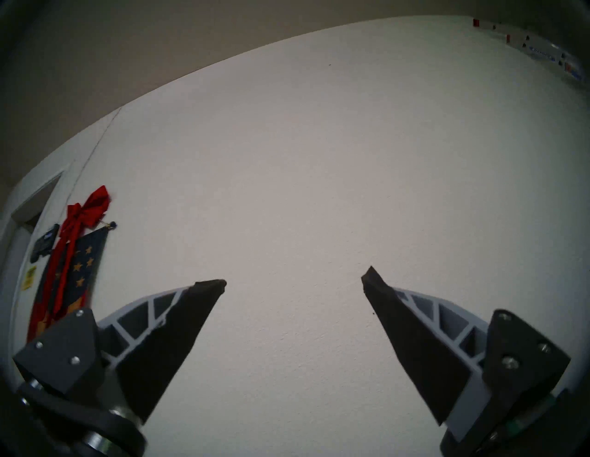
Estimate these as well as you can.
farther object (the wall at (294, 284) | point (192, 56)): point (192, 56)
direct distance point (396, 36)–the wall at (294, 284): 60.8 inches
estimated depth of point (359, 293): 15.2 inches
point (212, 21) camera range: 50.0 inches
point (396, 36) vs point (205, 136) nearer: point (205, 136)
